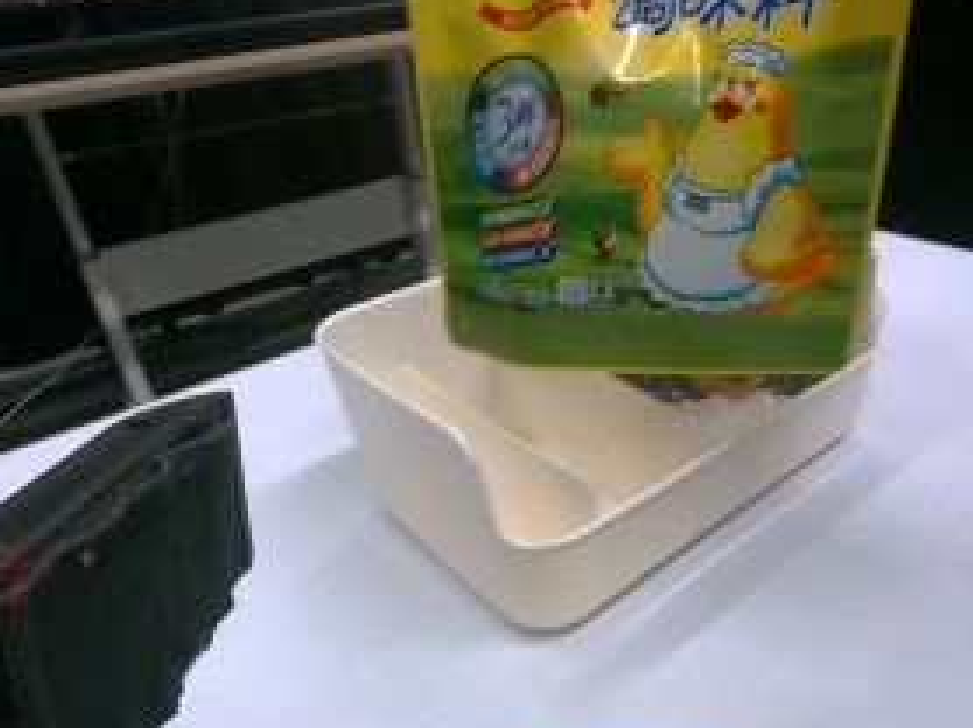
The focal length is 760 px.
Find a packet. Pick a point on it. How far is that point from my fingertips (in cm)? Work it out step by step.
Where the fingertips would meet: pixel (610, 449), depth ~ 11.4 cm
Packet: pixel (656, 110), depth ~ 23.6 cm
Ahead = object depth - fingertip depth = 23.6 - 11.4 = 12.2 cm
Right of the fingertips ~ 2.5 cm
Down from the fingertips ~ -9.8 cm
Distance = sqrt(ahead**2 + right**2 + down**2) = sqrt(12.2**2 + 2.5**2 + (-9.8)**2) = 15.8 cm
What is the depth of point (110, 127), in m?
1.633
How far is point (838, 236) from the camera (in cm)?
24.1
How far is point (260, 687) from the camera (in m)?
0.269
